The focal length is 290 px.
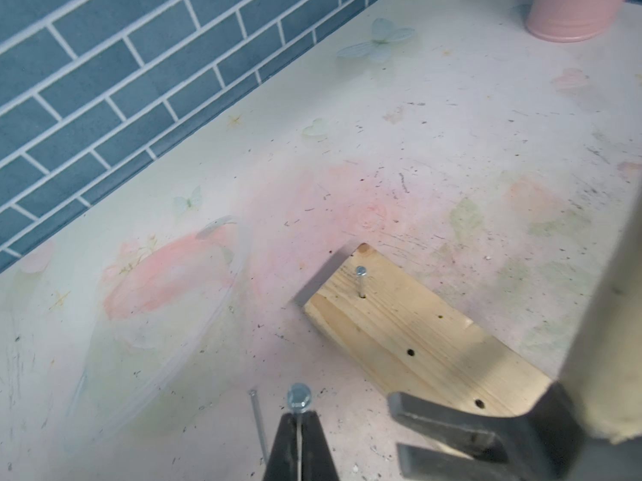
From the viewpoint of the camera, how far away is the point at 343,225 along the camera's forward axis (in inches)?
12.40

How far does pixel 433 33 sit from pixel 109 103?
0.467 m

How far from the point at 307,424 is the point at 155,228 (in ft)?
1.138

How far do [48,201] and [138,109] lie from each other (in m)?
0.173

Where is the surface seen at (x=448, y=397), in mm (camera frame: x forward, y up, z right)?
(192, -97, 83)

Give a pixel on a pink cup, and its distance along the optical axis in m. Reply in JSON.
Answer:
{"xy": [573, 8], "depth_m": 0.369}

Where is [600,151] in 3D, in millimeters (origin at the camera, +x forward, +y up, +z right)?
(314, 82, 276)

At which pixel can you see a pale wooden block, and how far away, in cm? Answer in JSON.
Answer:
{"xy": [409, 330], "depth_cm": 21.6}

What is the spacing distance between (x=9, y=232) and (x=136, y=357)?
280 millimetres

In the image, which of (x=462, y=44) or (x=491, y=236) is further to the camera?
(x=462, y=44)

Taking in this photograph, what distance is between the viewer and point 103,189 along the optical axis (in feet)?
1.368

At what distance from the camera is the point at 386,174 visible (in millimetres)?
340

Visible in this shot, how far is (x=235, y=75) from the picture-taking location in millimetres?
477

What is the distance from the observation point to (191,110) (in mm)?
454

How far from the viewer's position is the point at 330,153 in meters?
0.368

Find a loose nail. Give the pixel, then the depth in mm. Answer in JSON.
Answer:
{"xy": [259, 419], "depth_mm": 234}

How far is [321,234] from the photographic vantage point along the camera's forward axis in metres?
0.314

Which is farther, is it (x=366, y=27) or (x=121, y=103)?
(x=366, y=27)

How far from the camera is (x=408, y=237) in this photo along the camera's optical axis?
29.7cm

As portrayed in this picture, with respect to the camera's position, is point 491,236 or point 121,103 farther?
point 121,103
